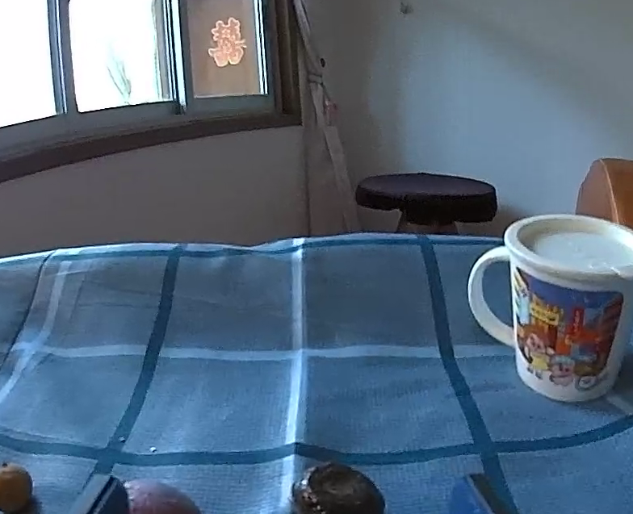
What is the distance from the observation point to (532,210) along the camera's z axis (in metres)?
2.274

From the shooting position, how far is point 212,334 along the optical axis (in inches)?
13.77

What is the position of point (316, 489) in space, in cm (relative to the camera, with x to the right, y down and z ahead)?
(0.1, 9.4, 18.6)

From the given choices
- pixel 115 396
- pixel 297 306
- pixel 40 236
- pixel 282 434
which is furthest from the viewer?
pixel 40 236

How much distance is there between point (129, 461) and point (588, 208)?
1561 millimetres

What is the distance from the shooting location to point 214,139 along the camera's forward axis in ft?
6.322

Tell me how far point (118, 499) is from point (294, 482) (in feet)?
0.432

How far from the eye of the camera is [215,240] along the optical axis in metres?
2.007

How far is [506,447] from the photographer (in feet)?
0.782

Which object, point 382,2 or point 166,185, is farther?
point 382,2

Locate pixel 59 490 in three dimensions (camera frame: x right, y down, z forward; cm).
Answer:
(-13.3, 11.5, 20.8)

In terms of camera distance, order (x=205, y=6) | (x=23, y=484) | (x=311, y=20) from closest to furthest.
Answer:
(x=23, y=484)
(x=205, y=6)
(x=311, y=20)

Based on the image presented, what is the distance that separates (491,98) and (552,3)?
23.52 inches

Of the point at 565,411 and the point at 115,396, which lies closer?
the point at 565,411

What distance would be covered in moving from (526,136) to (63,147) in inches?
77.51

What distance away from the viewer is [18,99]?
1.267 m

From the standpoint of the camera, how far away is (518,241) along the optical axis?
0.282m

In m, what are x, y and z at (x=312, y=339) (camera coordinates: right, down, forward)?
(-0.002, 0.058, 0.345)

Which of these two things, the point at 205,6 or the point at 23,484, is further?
the point at 205,6

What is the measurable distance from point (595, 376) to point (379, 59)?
2466mm

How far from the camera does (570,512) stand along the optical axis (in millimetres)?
186

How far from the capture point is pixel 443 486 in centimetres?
21.3

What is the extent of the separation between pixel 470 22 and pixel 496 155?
26.80 inches
